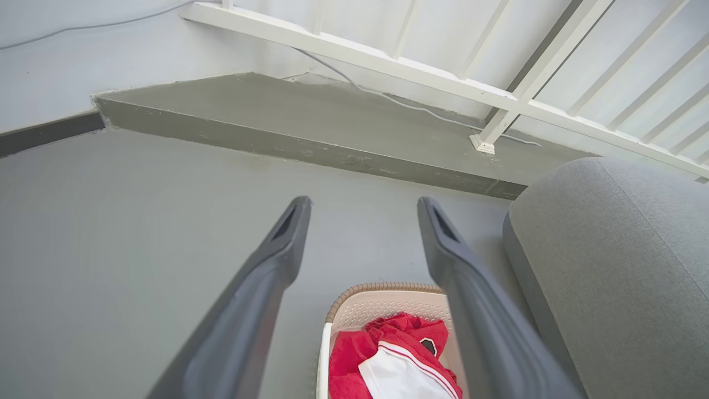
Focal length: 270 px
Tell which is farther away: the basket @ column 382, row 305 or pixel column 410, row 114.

Pixel column 410, row 114.

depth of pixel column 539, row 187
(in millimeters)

574 mm.

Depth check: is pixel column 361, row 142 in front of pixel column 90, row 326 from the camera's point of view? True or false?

False.

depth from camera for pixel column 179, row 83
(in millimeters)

635 mm.

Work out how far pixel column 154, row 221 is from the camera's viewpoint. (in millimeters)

487 mm.

